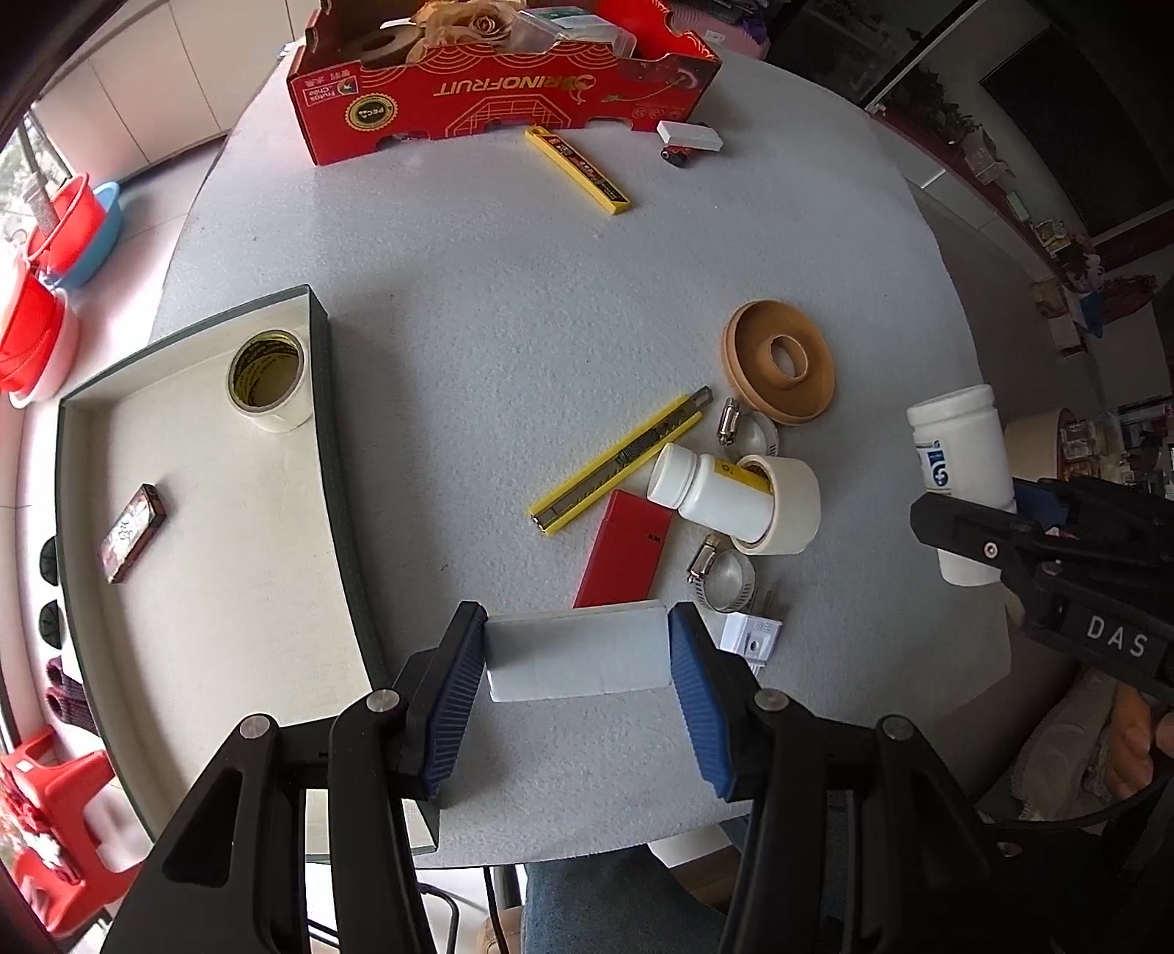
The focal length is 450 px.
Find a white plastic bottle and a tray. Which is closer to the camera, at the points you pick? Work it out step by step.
White plastic bottle: pixel (727, 498), depth ≈ 20.8 cm
Tray: pixel (238, 614), depth ≈ 18.0 cm
Comparison: 18.0 < 20.8
Answer: tray
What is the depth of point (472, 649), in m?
0.102
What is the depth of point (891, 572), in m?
0.269
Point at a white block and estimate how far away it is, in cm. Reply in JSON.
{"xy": [679, 133], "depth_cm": 25.2}
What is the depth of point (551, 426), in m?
0.231
